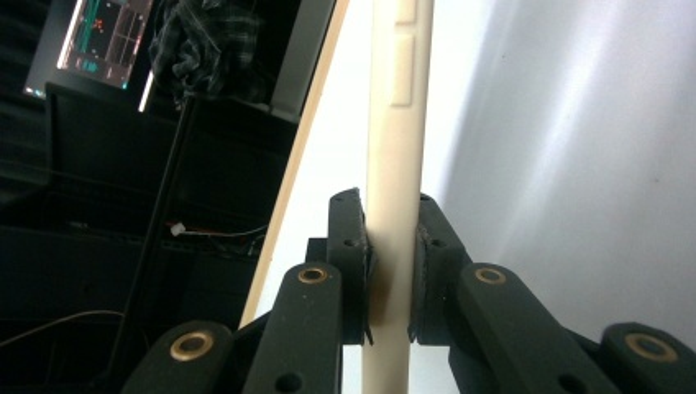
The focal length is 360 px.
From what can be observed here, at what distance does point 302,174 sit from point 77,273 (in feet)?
4.64

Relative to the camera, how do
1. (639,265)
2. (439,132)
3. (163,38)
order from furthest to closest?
1. (163,38)
2. (439,132)
3. (639,265)

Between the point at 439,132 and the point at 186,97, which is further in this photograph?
the point at 186,97

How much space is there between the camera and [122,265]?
141.0 cm

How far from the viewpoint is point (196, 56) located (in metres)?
1.04

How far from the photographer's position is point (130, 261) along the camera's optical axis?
141.8 cm

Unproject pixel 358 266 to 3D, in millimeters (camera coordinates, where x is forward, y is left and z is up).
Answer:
(79, -2, -15)

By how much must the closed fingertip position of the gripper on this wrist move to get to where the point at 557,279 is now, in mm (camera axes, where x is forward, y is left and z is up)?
(39, -80, -28)

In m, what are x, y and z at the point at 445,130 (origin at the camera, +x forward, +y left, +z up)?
(0.231, -0.063, 0.043)

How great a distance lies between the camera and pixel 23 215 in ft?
4.71

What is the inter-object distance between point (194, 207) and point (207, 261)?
0.26 meters

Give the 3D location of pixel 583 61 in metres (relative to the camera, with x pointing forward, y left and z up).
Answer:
(0.165, -0.110, 0.064)

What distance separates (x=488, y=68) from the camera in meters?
0.21

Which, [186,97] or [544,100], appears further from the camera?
[186,97]

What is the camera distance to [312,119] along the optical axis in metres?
0.42

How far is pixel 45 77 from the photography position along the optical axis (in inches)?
59.94

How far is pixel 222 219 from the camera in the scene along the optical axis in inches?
65.20

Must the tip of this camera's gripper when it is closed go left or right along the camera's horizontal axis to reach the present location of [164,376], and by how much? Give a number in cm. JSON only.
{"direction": "left", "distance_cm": 3.6}

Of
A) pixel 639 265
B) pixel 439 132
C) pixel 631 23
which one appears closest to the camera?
pixel 639 265

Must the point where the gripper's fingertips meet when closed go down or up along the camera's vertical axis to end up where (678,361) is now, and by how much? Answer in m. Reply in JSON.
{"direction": "down", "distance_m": 0.017}

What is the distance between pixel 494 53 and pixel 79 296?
5.557ft

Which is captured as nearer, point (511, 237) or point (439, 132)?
point (511, 237)

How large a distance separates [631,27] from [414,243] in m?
0.15

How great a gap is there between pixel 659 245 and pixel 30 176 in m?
2.60

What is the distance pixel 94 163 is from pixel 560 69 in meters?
1.80

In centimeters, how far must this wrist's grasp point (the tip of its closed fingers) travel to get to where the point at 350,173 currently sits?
20.5

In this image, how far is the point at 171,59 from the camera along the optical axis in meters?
1.08
